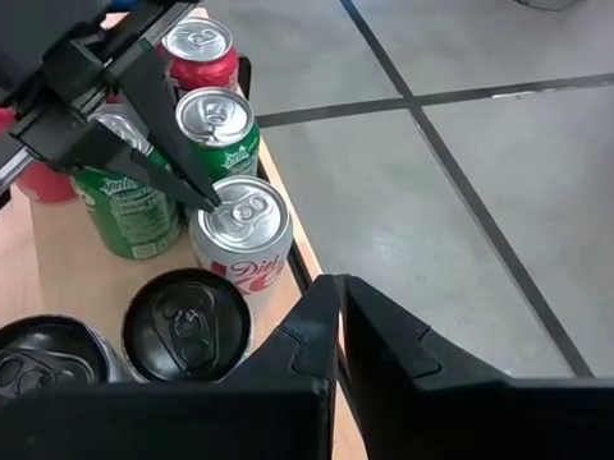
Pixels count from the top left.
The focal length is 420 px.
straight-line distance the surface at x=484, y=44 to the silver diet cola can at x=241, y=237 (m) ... 2.62
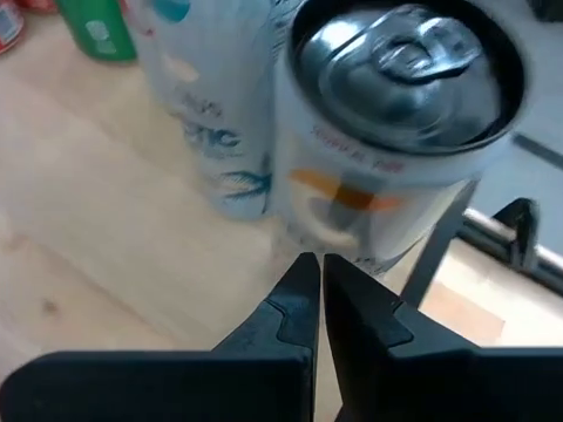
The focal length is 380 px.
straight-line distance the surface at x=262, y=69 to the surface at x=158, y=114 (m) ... 0.16
